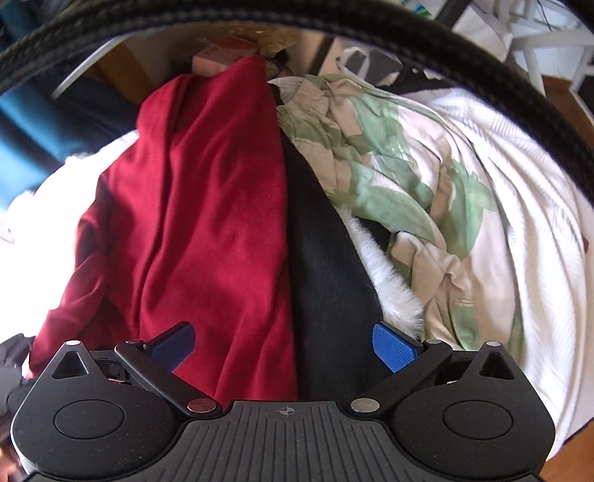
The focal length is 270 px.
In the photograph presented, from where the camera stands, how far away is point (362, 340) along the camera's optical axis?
0.524 feet

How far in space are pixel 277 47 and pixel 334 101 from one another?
1.524 ft

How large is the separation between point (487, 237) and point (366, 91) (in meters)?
0.19

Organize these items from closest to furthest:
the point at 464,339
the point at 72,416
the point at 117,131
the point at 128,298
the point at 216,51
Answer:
the point at 72,416
the point at 464,339
the point at 128,298
the point at 117,131
the point at 216,51

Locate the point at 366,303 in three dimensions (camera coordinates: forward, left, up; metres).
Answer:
(0.162, -0.051, -0.027)

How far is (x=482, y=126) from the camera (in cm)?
19.7

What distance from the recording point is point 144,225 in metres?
0.21

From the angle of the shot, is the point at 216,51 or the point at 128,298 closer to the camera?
the point at 128,298

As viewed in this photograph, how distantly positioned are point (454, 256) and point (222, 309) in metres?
0.17

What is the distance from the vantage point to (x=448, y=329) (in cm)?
15.3

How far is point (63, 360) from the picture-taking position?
64 mm

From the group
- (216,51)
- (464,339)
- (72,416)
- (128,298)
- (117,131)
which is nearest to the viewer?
(72,416)

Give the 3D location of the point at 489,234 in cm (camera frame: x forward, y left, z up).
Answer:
(17.7, -16.6, 1.9)

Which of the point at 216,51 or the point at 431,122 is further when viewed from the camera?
the point at 216,51

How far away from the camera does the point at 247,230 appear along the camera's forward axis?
18.2 cm

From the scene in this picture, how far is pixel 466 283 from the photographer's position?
6.51 inches

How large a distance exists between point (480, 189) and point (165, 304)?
0.887 ft

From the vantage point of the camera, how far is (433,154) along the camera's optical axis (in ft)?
0.67

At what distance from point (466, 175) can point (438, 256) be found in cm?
9.1

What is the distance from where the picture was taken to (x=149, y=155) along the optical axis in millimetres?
206

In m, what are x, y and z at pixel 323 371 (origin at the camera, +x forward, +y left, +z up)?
(0.161, -0.025, -0.070)

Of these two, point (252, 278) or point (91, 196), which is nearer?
point (252, 278)

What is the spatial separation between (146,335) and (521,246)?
12.50 inches
